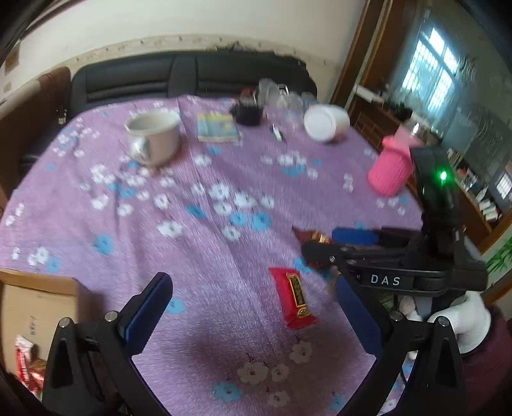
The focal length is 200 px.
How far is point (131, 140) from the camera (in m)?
0.217
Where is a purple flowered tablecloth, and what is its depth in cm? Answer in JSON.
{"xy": [208, 224], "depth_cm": 21.6}
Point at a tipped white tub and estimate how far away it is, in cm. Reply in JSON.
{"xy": [326, 123], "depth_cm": 37.6}
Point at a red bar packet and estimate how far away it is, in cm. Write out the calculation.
Location: (294, 296)
Edges: (279, 300), (303, 291)
Span in the image = sqrt((303 - 279)**2 + (300 - 291)**2) = 26 px
Actual span ~ 2.4 cm
Distance from the camera = focal length * actual span / span in the image = 200 * 2.4 / 26 = 18.5 cm
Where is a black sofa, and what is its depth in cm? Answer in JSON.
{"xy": [192, 74], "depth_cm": 94.8}
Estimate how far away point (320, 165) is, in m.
0.350
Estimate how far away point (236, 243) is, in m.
0.210
